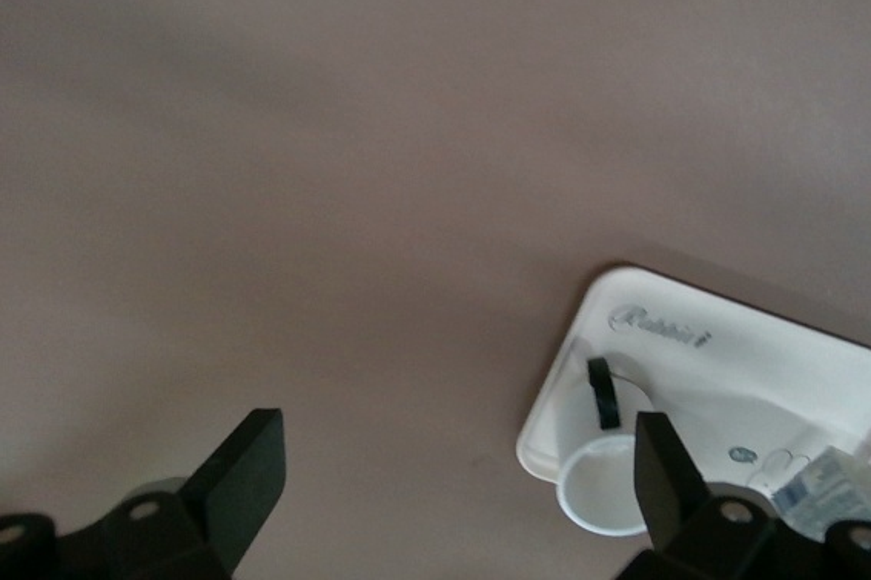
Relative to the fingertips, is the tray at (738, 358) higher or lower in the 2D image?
The tray at (738, 358) is higher in the 2D image.
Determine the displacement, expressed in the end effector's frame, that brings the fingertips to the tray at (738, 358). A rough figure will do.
The hand-frame displacement from the fingertips to the tray at (738, 358) is 0.22 m to the right, 0.09 m down and 0.33 m forward.
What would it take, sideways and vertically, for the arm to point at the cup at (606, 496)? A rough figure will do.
0.09 m to the right and 0.17 m down, roughly.
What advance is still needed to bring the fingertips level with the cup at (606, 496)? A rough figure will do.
0.27 m or so.
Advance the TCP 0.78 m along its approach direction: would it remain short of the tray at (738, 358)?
No.
